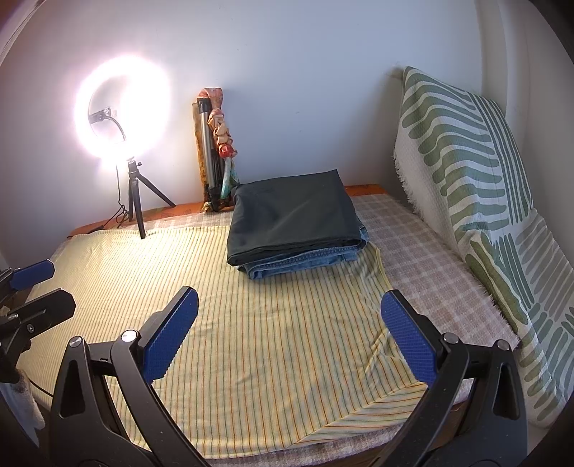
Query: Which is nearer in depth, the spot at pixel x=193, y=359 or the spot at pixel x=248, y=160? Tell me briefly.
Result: The spot at pixel x=193, y=359.
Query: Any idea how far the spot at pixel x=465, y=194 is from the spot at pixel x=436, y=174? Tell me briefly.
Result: That's roughly 10.7cm.
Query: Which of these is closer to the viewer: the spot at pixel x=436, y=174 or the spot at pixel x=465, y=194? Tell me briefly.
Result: The spot at pixel x=465, y=194 is closest.
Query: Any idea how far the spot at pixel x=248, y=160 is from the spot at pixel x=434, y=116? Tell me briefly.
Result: About 53.2cm, straight-line.
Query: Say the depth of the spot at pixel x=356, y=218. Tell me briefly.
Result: 38.8cm or so.
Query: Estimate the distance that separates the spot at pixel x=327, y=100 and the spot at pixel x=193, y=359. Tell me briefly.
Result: I'd say 64.6cm.
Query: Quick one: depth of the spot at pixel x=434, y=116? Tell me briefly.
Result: The depth is 43.4cm.
